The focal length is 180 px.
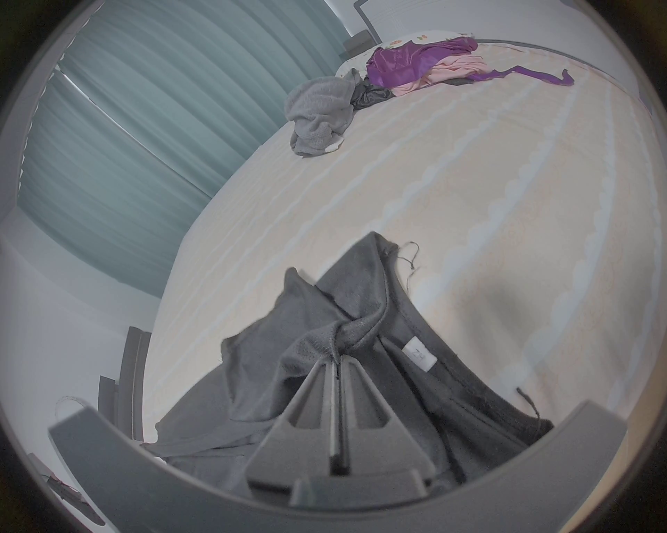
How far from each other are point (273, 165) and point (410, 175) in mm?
448

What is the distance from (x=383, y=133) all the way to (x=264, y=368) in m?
0.34

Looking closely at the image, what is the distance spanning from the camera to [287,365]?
0.352 ft

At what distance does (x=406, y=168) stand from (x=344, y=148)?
151 mm

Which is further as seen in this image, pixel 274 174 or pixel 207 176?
pixel 207 176

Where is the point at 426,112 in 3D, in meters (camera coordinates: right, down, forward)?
(0.143, -0.237, 0.204)

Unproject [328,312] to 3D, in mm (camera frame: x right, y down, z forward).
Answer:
(-4, 33, 131)

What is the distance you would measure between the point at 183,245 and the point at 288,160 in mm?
982

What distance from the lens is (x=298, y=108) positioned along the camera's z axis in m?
0.29

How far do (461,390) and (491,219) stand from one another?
118 millimetres

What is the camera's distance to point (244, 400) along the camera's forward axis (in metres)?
0.14

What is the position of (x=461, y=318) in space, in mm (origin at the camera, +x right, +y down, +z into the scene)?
(79, 31, 94)

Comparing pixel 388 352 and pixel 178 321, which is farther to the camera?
pixel 178 321

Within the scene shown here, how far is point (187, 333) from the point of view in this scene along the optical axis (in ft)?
1.01

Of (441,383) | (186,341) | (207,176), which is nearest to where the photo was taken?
(441,383)

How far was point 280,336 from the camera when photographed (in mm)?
147

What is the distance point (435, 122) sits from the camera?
0.18 meters

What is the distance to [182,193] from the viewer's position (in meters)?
1.16

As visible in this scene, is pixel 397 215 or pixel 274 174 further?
pixel 274 174

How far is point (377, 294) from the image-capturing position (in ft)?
0.40

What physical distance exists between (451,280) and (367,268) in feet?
0.20

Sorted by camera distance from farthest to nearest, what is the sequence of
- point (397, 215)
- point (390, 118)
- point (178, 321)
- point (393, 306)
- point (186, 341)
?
point (178, 321), point (186, 341), point (390, 118), point (397, 215), point (393, 306)

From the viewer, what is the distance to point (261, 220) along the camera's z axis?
1.027 feet
